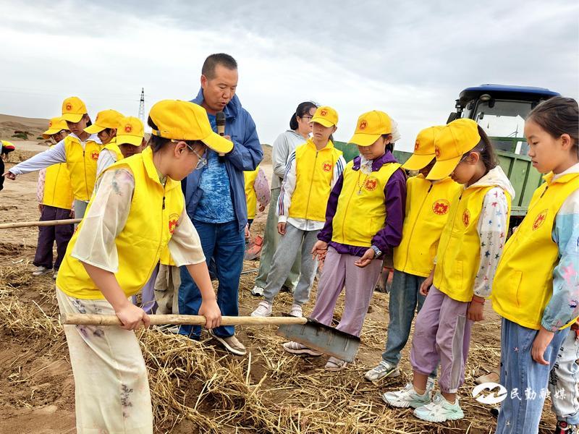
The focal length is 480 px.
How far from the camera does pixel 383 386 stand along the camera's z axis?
357cm

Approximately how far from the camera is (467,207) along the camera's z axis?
280 centimetres

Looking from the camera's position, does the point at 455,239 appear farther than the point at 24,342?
No

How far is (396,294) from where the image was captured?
11.5ft

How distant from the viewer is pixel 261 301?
494 centimetres

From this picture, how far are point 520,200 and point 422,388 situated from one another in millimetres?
6587

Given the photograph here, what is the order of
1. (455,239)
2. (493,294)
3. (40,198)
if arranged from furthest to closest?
1. (40,198)
2. (455,239)
3. (493,294)

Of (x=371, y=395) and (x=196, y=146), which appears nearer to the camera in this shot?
(x=196, y=146)

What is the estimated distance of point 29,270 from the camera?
5918 mm

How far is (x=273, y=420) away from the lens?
9.70 ft

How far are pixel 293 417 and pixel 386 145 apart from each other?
2.08 meters

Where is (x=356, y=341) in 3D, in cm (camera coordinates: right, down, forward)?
(44, 83, 322)

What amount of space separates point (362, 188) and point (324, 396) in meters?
1.50

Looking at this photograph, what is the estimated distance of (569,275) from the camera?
6.58ft

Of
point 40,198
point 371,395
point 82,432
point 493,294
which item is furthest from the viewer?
point 40,198

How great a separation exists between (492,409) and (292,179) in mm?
2587

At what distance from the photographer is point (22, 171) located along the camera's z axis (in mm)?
4945

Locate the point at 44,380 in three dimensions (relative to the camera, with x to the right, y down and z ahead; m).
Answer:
(-1.68, 1.12, 3.33)

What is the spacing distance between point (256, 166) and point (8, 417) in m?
2.36

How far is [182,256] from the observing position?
245cm

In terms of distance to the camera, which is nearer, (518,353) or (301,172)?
(518,353)

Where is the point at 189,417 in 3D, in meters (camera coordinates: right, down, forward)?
(-0.60, 1.20, 2.90)

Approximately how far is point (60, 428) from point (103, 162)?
2741mm
